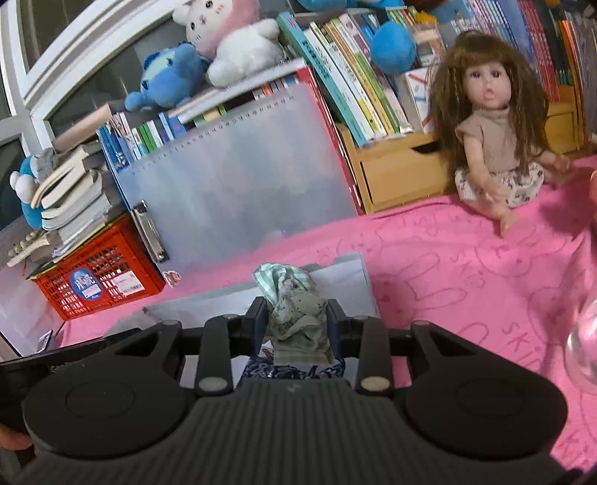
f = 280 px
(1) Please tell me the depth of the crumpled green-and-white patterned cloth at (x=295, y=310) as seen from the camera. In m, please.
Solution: about 0.135 meters
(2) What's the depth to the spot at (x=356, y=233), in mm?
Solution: about 365 millimeters
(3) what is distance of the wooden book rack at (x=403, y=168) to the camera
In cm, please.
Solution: about 37.6 centimeters
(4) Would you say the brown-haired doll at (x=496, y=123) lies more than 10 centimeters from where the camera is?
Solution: yes
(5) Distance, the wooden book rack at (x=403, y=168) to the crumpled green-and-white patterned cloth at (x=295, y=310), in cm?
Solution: about 31.9 centimeters
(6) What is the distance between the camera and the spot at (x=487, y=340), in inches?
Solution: about 6.7 inches
